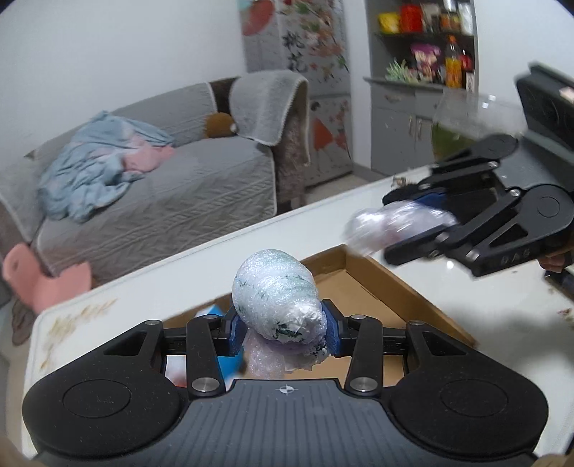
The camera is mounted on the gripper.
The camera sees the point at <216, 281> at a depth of 0.406 meters.
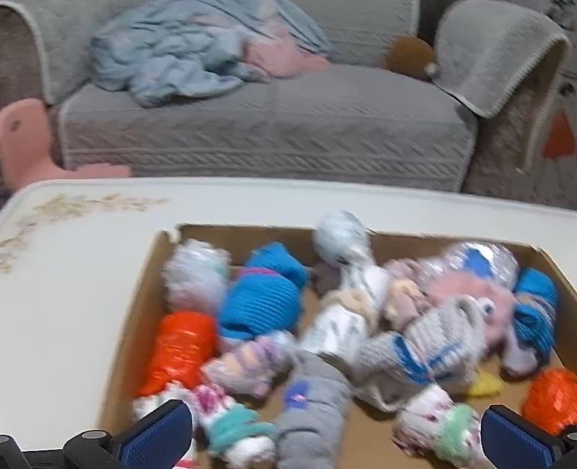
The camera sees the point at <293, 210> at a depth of 0.479 meters.
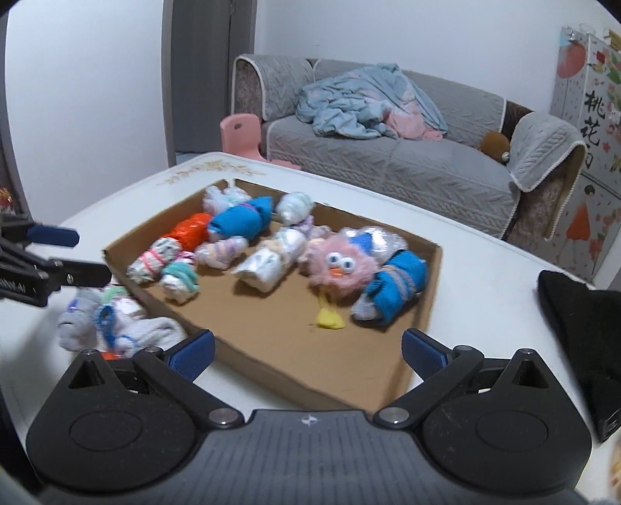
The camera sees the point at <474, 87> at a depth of 1.196 meters.
